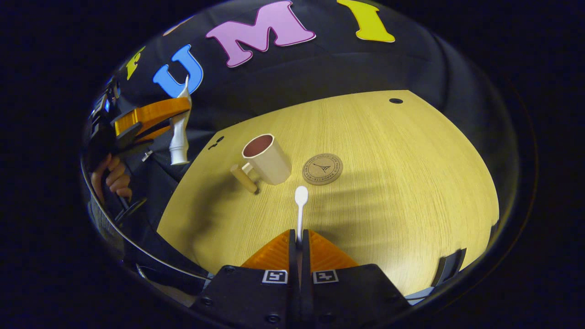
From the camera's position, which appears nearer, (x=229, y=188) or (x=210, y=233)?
(x=210, y=233)

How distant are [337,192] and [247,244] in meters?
0.21

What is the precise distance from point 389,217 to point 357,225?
0.185ft

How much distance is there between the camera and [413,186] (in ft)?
0.64

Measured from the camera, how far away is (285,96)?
59.9 centimetres

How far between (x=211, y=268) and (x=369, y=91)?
35.42 inches

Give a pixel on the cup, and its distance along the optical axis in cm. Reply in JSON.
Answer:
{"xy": [267, 158], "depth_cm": 28.1}

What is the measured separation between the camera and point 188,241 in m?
0.31

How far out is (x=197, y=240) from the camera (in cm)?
30.1

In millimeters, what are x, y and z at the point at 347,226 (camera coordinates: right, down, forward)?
(87, 106, 207)

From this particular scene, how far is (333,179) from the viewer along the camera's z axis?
11.23 inches

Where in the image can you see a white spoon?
(300, 212)

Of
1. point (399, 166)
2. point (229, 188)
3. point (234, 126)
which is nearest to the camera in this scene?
point (399, 166)

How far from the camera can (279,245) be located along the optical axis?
108 mm

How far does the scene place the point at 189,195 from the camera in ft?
1.56

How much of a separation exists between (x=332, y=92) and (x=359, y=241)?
25.14 inches

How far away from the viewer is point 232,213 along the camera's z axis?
327 mm

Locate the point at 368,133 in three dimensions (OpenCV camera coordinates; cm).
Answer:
(19.6, -10.6, 34.0)

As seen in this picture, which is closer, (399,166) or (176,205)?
(399,166)
